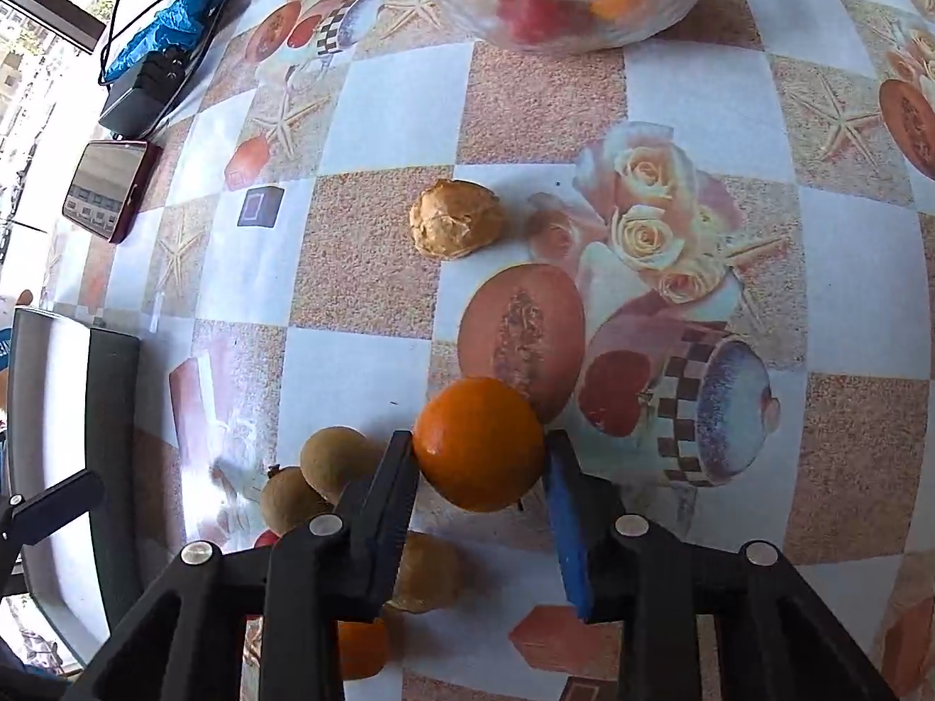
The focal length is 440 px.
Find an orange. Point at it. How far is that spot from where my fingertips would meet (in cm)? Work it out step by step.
Where the fingertips would meet: pixel (483, 450), depth ≈ 12.9 cm
Orange: pixel (477, 439), depth ≈ 10.0 cm
Ahead = object depth - fingertip depth = 10.0 - 12.9 = -2.9 cm
Right of the fingertips ≈ -0.2 cm
Down from the fingertips ≈ -1.1 cm
Straight-line distance = √(ahead² + right² + down²) = √((-2.9)² + (-0.2)² + (-1.1)²) = 3.1 cm
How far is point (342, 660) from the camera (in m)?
0.111
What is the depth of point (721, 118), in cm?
12.9
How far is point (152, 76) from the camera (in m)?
0.199
